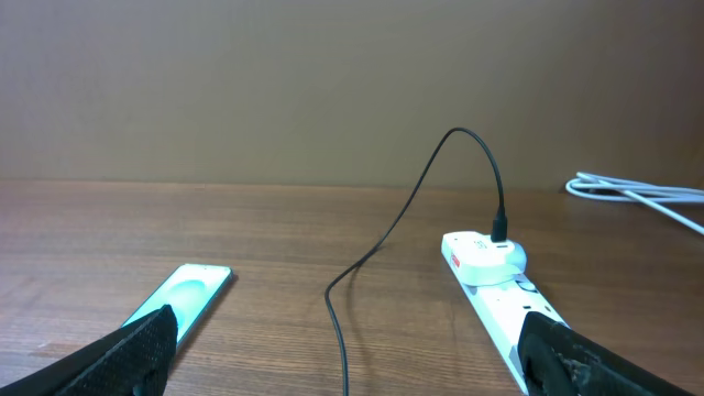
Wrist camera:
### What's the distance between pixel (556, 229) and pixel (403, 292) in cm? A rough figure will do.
27 cm

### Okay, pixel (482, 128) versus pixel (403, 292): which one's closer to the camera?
pixel (403, 292)

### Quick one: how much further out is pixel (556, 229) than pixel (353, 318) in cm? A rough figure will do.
15 cm

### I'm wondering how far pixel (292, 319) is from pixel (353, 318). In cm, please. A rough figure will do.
6 cm

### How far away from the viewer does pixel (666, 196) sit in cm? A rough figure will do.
57 cm

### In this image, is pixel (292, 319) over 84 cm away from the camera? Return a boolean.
false

